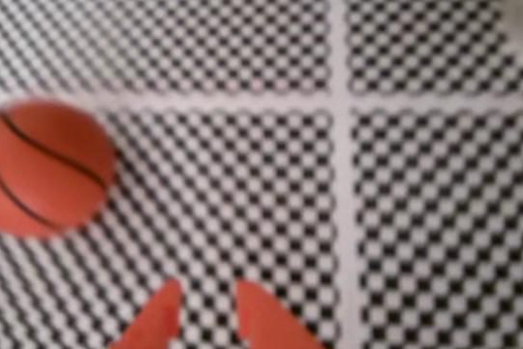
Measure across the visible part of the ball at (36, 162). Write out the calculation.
Real size ≈ 5.4 cm
Opposite edges: (36, 101), (36, 236)
Size in pixels = 236 − 101 = 135 px
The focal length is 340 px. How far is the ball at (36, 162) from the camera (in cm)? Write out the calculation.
Distance = focal length × real size ÷ size in pixels = 340 × 5.4 ÷ 135 = 13.6 cm
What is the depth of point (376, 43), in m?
0.182
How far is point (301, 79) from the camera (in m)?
0.184
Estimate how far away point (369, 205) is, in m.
0.168
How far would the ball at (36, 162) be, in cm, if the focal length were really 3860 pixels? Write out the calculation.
Distance = focal length × real size ÷ size in pixels = 3860 × 5.4 ÷ 135 = 154.4 cm
